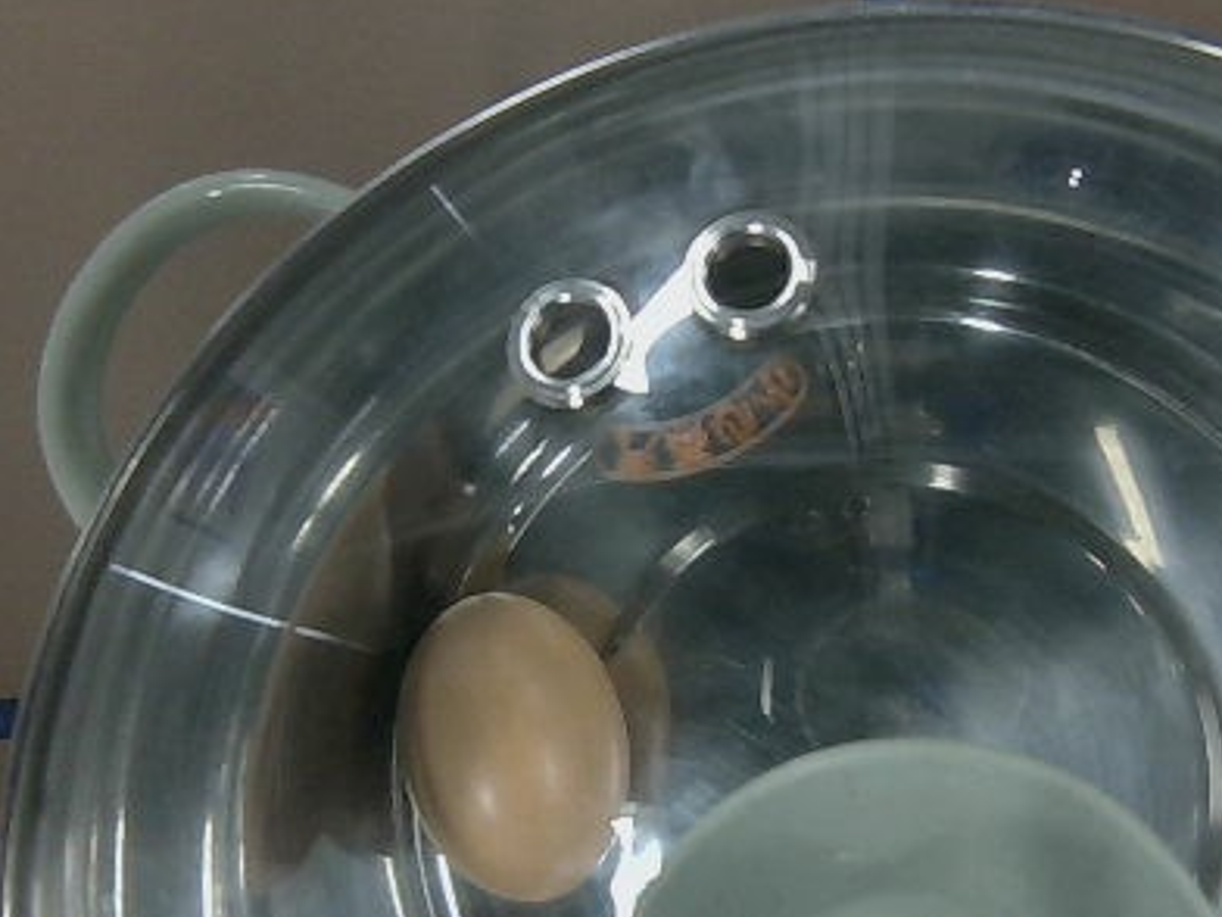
Query: What width must the gripper clear to close on the egg at pixel (515, 734)? Measure in centimetres.
Result: 4.1 cm
Query: Say the depth of the egg at pixel (515, 734). Measure in centimetres.
Result: 25.9 cm
